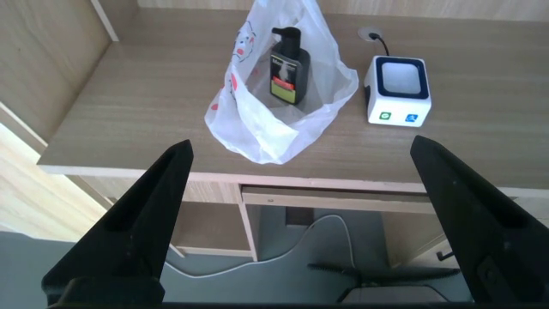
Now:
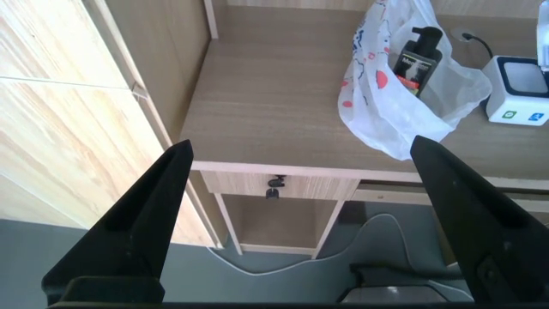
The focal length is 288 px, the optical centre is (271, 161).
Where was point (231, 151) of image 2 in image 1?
[96, 156]
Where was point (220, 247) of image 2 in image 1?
hidden
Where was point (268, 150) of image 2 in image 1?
[134, 154]
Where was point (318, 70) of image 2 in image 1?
[210, 73]
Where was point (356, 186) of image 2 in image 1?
[239, 190]
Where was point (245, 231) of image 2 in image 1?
[183, 234]
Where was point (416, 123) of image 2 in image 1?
[264, 126]
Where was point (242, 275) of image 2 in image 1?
[182, 278]
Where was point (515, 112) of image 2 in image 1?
[390, 114]
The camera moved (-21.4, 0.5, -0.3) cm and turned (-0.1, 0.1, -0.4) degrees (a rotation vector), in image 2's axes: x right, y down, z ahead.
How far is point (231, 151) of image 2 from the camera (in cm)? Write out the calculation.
In image 1: (96, 156)
Lens distortion: small
Corrected for the turn = (96, 156) rotated by (0.1, -0.1, 0.4) degrees = (95, 154)
Parallax in x = 95 - 231 = -136 px
Pixels from centre = 95 - 271 = -176 px
Depth = (focal length * move right - pixels from centre * move ahead) / parallax = (288 * (-21.4) - (-176) * (-0.3)) / (-136) = (-6163.2 - 52.8) / (-136) = -6216 / (-136) = 45.7 cm
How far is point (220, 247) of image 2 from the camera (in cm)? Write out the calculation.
In image 1: hidden, so can't triangulate
Depth ≈ 104.2 cm
